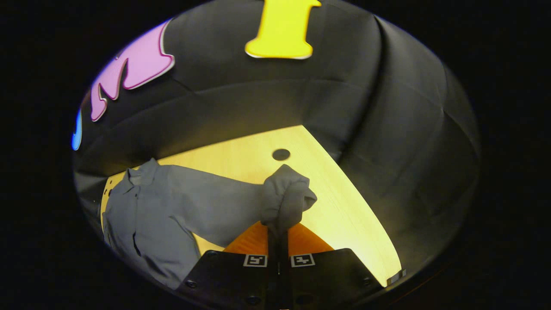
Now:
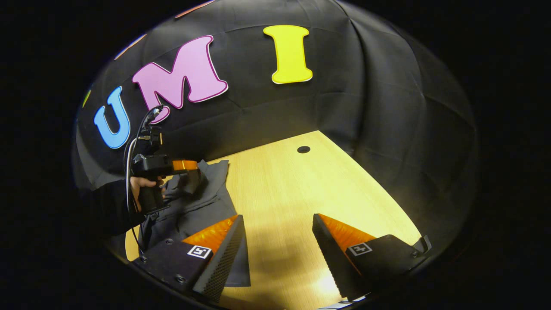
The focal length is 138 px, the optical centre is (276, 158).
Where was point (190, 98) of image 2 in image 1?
[125, 84]
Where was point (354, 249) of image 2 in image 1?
on the gripper
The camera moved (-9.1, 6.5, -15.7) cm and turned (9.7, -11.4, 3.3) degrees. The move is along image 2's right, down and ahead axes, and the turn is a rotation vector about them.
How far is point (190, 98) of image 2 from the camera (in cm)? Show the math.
In image 1: (125, 84)
Lens distortion: too large to triangulate
Depth ≈ 37.9 cm
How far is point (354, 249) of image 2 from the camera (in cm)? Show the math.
In image 1: it moves with the camera, so can't triangulate
Depth ≈ 6.2 cm
